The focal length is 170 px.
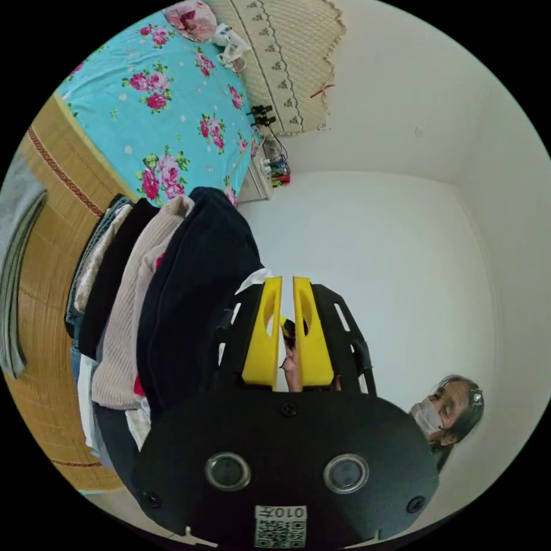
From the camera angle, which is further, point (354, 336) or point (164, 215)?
point (164, 215)

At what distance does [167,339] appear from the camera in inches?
4.27

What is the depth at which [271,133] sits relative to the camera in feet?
3.627

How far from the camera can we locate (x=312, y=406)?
0.147 feet

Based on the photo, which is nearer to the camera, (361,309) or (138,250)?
(138,250)

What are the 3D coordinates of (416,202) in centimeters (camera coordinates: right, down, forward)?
(132.3, -70.6, 114.3)

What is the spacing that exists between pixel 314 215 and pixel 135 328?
143.1 centimetres

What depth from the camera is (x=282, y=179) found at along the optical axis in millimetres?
1551

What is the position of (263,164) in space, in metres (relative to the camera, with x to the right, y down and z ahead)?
(-0.109, -0.924, 1.214)

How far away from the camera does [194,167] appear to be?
47.4cm

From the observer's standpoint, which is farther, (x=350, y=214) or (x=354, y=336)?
(x=350, y=214)

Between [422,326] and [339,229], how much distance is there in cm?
96.3

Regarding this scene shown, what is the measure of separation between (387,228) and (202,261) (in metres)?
1.442

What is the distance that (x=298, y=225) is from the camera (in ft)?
4.465

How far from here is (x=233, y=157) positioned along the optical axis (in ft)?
2.420

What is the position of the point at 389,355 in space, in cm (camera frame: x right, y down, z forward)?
(73.3, 51.1, 85.1)

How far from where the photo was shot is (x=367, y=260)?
3.624 feet

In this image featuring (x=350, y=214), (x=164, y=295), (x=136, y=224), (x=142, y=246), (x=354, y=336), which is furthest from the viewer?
(x=350, y=214)

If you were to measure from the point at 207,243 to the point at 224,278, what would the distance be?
0.041 meters

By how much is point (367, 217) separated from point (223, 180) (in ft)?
3.763

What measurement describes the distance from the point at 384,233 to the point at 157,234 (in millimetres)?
1428

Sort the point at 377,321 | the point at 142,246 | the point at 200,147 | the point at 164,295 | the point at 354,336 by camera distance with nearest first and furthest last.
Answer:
the point at 354,336 → the point at 164,295 → the point at 142,246 → the point at 200,147 → the point at 377,321

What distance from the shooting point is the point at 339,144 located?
118.8 centimetres
